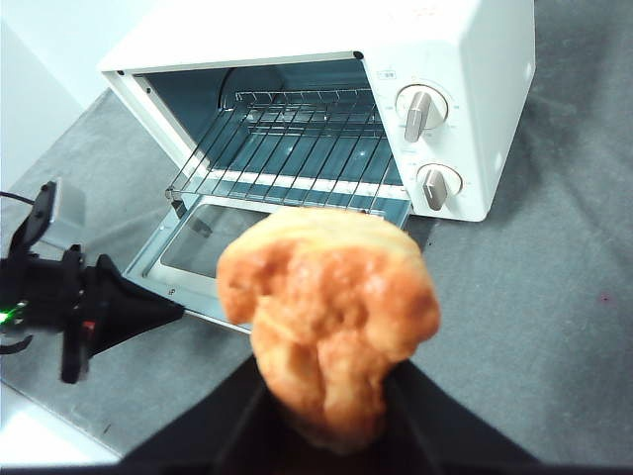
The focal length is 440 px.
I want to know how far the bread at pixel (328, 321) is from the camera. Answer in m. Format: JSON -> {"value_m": 0.083}
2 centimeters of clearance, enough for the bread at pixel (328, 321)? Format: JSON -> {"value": false}
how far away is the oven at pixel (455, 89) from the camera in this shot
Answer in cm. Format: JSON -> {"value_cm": 28.3}
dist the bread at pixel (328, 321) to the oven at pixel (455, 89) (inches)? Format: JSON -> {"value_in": 9.5}
